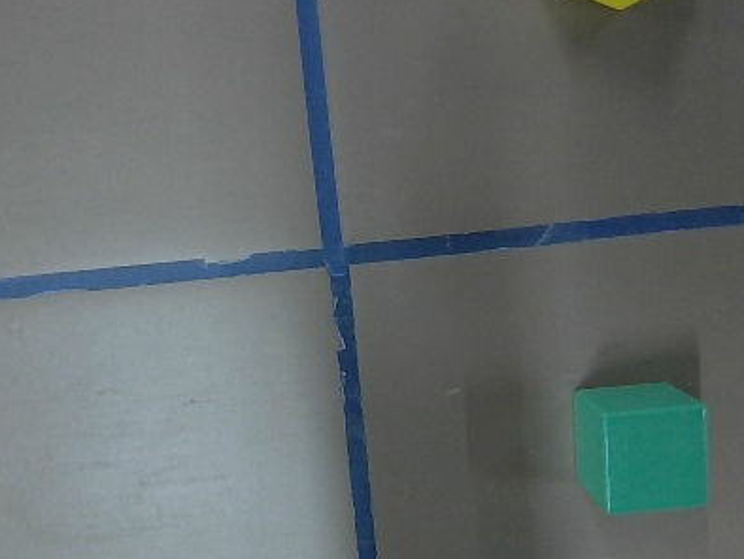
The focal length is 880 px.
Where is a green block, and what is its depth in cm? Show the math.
Position in the image: (641, 435)
Edges: (576, 451), (706, 446)
Span in the image = √((706 - 576)² + (451 - 446)²) = 130 px
Actual span ≈ 6.3 cm
Distance = focal length × actual span / span in the image = 880 × 6.3 / 130 = 42.6 cm
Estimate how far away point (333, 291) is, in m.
0.427
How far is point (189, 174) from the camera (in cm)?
41.1
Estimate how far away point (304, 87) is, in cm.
40.8
